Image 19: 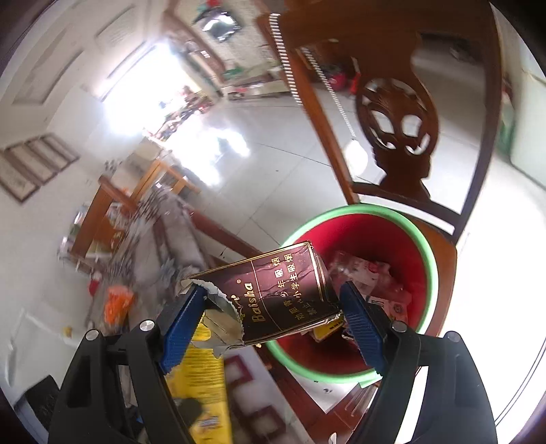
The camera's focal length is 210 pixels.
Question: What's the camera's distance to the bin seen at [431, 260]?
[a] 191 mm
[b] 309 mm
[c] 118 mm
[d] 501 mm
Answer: a

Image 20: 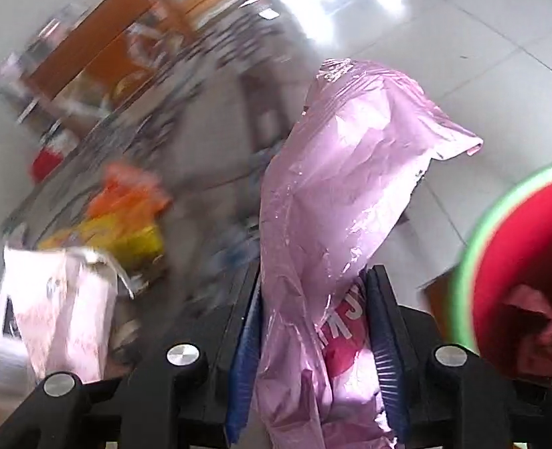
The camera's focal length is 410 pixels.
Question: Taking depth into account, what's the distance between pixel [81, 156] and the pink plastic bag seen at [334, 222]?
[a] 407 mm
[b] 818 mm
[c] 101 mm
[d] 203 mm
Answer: b

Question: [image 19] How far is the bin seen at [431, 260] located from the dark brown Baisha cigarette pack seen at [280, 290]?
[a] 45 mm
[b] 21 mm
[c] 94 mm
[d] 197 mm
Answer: d

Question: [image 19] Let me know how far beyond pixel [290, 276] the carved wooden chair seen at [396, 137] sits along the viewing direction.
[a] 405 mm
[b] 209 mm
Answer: b

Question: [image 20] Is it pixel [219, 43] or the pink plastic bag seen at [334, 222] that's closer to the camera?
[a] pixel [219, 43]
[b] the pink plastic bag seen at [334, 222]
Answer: b

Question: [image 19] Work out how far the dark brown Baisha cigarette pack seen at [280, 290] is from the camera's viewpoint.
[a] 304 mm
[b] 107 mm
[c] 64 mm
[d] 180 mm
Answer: b

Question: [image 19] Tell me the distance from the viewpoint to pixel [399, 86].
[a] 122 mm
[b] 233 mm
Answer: b

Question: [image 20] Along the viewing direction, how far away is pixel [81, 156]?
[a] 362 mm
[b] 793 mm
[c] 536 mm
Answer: b

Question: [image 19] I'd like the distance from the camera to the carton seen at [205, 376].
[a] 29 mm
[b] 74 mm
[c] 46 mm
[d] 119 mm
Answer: d

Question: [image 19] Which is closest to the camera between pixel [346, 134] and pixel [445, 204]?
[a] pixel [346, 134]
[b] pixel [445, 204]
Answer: b

